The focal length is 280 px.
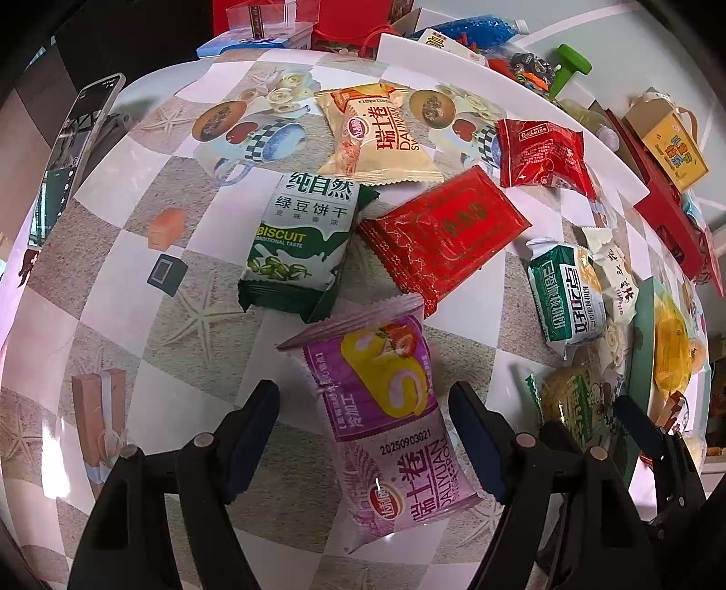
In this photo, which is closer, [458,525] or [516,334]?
[458,525]

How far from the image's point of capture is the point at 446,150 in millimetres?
178

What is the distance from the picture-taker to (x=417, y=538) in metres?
0.111

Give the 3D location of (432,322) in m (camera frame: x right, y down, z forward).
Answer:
(0.037, 0.006, 0.142)

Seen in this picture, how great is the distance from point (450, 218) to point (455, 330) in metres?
0.065

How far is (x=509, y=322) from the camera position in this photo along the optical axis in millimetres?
149

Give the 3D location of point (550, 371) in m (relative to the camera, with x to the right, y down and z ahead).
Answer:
(0.119, 0.037, 0.145)

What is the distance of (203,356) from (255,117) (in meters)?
0.176

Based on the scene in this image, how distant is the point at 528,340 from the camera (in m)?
0.148

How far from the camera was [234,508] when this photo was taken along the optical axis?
10.4 centimetres

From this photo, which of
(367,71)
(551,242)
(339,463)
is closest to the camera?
(339,463)

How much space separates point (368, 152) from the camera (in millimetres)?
126

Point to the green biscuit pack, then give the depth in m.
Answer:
(301, 244), 0.115 m

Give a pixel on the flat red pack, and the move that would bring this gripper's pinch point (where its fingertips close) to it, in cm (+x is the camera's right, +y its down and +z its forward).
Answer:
(442,231), offset (4.5, -8.0, 1.6)

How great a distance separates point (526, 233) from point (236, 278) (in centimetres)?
19.1

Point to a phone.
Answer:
[74,149]

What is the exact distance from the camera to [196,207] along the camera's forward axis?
0.461 feet

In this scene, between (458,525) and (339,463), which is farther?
(458,525)

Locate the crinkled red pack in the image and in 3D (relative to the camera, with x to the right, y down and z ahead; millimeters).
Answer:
[542,154], at (131, -115, 148)

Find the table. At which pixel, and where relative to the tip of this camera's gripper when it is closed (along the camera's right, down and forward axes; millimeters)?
[136,190], offset (-159, -121, 4)

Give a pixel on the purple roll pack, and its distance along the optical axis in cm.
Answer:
[389, 422], 9.2 cm

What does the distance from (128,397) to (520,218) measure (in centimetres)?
27.3

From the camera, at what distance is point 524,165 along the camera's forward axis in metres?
0.160
